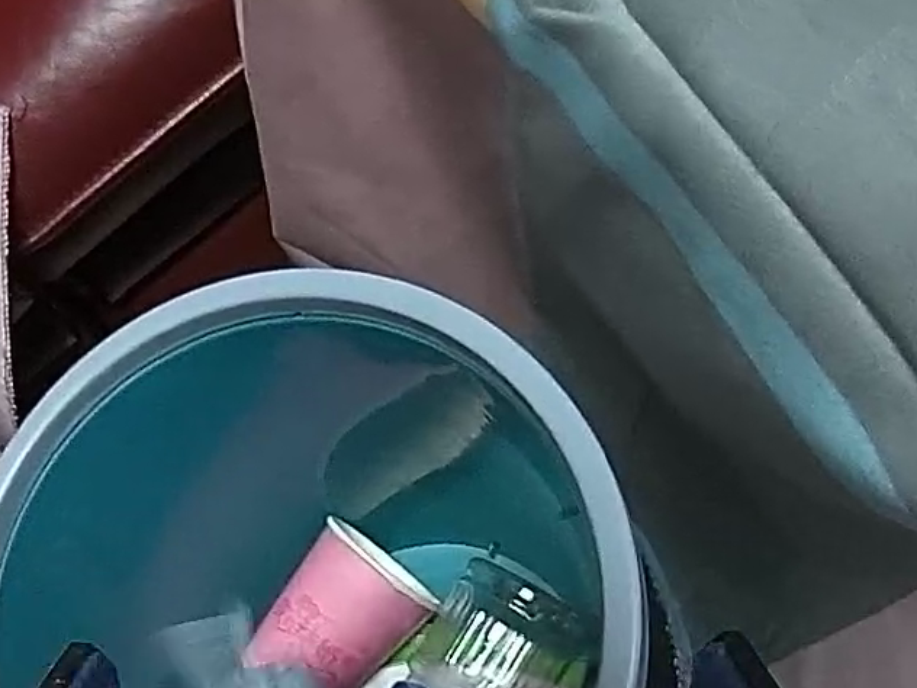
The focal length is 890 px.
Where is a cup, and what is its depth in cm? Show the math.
Location: (343, 613)
Edge pixels: (310, 672), (388, 555)
Size in the image = sqrt((388 - 310)^2 + (672 - 555)^2) = 141 px
True size ≈ 6.8 cm
Distance = focal length * true size / size in the image = 890 * 6.8 / 141 = 42.9 cm
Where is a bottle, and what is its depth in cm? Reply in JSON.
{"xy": [495, 652], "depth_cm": 41.2}
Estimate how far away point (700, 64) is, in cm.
14.5
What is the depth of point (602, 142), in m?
0.17
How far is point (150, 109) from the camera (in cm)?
48.5
